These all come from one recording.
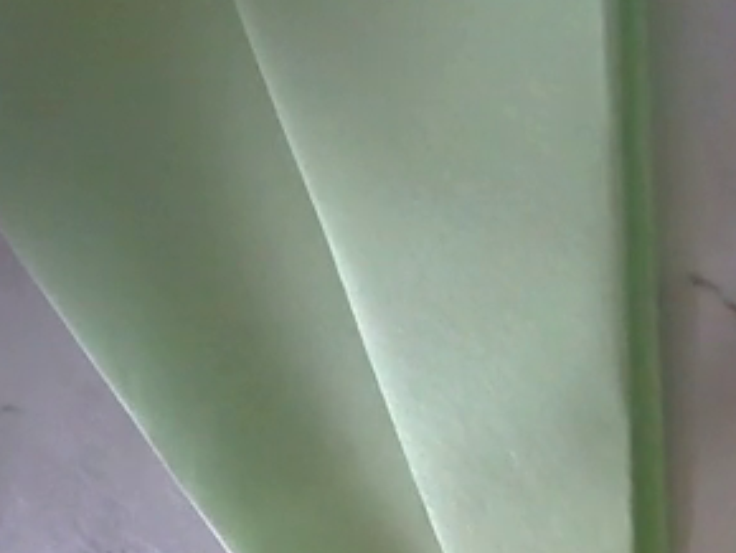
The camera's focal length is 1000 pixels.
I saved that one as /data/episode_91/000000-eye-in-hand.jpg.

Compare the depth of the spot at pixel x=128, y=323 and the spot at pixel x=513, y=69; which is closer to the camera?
spot at pixel x=513, y=69
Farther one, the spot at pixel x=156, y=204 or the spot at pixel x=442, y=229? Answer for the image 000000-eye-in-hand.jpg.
spot at pixel x=156, y=204
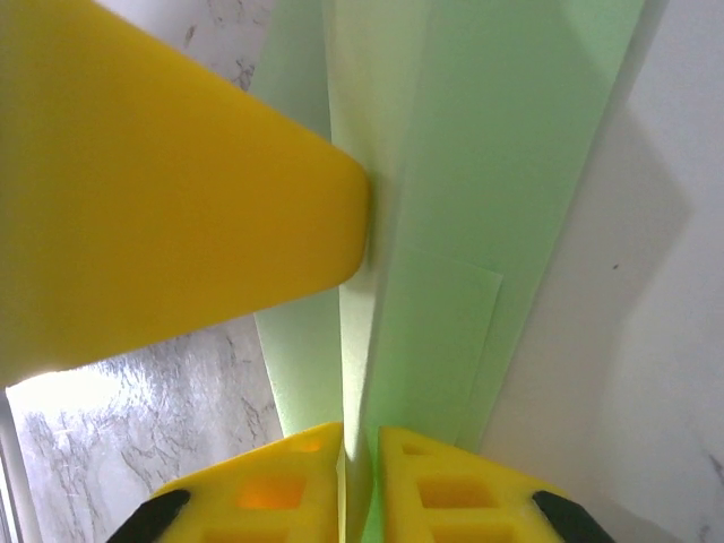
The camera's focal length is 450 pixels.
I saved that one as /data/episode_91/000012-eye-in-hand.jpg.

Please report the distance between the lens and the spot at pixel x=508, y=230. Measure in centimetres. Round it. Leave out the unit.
8
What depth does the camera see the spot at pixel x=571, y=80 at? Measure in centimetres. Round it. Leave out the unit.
8
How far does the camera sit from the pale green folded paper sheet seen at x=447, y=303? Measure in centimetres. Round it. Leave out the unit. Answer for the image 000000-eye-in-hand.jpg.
9
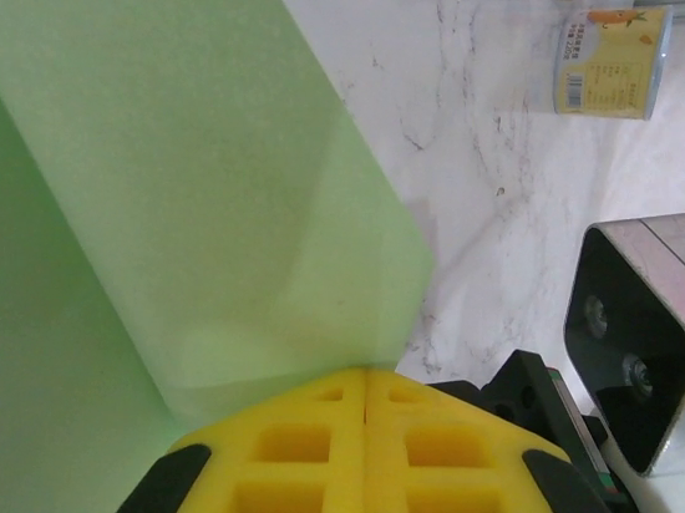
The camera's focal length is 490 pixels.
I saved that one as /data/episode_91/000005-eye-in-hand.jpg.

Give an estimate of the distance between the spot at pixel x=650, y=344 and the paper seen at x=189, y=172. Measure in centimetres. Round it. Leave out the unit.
9
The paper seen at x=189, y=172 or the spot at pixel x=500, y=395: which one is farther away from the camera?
spot at pixel x=500, y=395
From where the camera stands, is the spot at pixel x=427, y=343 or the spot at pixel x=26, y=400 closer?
spot at pixel x=26, y=400
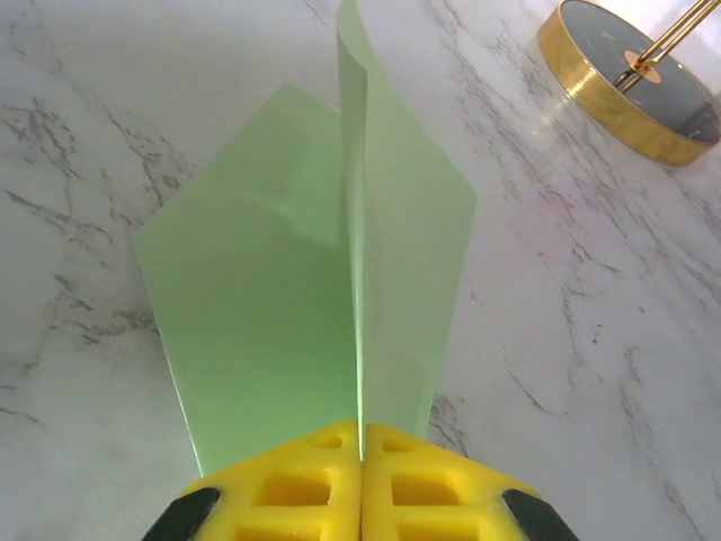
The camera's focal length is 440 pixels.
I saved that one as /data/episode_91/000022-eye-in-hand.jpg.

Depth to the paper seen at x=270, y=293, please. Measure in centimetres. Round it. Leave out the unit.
13
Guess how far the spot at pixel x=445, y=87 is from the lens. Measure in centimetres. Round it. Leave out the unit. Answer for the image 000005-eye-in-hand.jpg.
19
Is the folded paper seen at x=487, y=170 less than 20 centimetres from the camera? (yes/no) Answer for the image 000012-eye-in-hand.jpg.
Yes.
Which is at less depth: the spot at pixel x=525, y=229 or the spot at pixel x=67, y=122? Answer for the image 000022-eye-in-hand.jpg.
spot at pixel x=67, y=122
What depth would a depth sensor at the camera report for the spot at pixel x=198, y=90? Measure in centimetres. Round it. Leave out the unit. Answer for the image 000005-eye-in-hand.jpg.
7
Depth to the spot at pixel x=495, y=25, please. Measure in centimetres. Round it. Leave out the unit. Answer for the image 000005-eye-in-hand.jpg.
22
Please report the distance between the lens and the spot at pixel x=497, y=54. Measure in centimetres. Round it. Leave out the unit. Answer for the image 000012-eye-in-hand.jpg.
8
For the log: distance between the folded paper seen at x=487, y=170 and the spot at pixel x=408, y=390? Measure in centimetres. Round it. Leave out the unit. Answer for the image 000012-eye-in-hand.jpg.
5
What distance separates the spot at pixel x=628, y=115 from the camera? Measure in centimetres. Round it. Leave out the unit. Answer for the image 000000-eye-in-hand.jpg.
8
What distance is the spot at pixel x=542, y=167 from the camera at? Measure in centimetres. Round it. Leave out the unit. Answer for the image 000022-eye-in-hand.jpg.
24
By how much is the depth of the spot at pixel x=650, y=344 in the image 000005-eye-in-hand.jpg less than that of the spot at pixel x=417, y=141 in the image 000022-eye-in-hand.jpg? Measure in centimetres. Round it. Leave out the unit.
11
